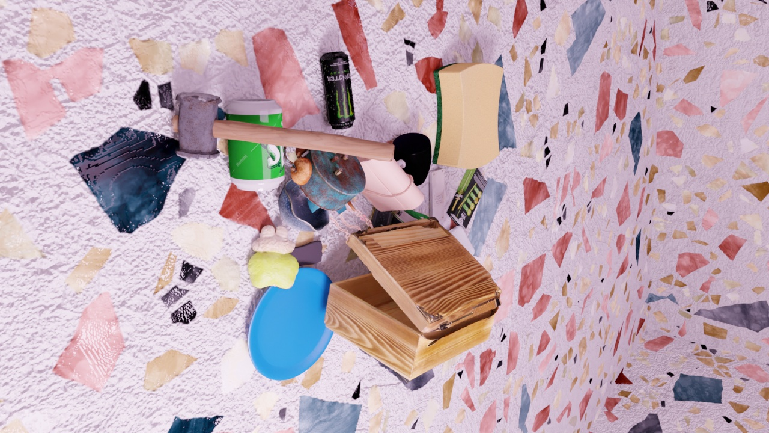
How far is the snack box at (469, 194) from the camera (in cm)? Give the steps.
Opposite edges: (479, 170), (455, 223)
True size ~ 15.4 cm
Apparent size = sqrt((479 - 455)**2 + (223 - 170)**2) = 58 px
Focal length ~ 550 px
Distance = focal length * true size / apparent size = 550 * 15.4 / 58 = 146.0 cm
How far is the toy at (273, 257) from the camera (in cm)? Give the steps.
Opposite edges: (272, 225), (272, 286)
True size ~ 11.0 cm
Apparent size = 286 - 225 = 61 px
Distance = focal length * true size / apparent size = 550 * 11.0 / 61 = 99.2 cm
